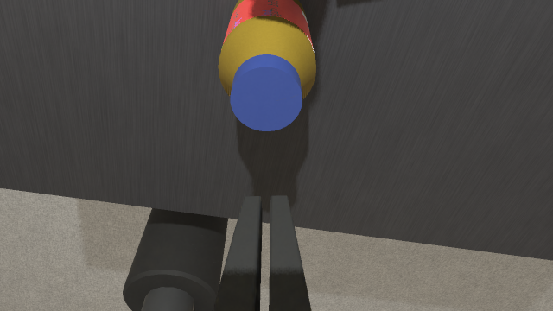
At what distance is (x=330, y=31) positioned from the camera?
0.795ft

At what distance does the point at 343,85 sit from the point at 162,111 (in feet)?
0.417

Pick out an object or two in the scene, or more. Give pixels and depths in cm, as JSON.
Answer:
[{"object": "bottle", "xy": [267, 62], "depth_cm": 15.7}]

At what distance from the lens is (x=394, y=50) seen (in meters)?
0.250

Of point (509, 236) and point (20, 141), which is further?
point (509, 236)

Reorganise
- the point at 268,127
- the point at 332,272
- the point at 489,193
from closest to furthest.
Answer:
1. the point at 268,127
2. the point at 489,193
3. the point at 332,272

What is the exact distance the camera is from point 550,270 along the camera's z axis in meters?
1.853

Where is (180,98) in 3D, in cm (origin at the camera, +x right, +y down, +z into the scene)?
(-6.6, -3.9, 26.9)

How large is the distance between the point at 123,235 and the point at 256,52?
1.709m

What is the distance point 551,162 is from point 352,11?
0.203 metres

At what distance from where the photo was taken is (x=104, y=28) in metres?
0.241

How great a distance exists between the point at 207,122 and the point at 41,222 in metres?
1.686

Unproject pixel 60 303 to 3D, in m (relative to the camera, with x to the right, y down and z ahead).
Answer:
(-1.095, 0.753, 1.991)

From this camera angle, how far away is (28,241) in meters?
1.716

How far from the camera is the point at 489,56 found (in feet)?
0.828

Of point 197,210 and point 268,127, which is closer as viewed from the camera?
point 268,127

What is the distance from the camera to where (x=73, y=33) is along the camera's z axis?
242mm

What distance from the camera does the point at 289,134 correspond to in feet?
0.942
